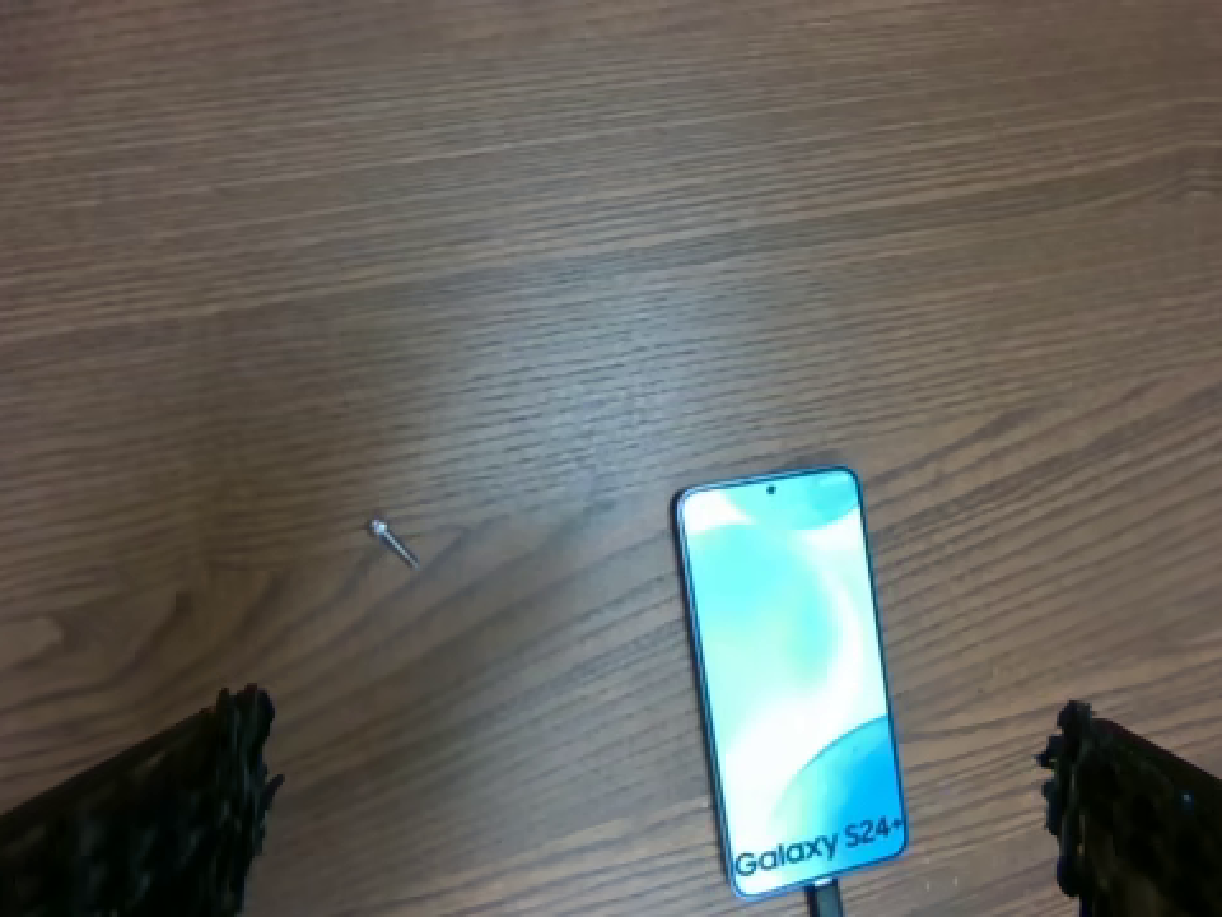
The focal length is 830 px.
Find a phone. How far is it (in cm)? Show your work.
Position in the image: (770, 531)
Edge pixels: (703, 694), (884, 667)
Apparent size = √((884 − 703)² + (694 − 667)²) = 183 px
Actual size ≈ 7.4 cm
Depth = focal length × actual size / apparent size = 830 × 7.4 / 183 = 33.6 cm
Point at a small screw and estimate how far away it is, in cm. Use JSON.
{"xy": [378, 523], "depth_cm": 29.0}
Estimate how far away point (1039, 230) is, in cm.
36.0
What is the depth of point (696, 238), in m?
0.32
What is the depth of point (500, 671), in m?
0.30
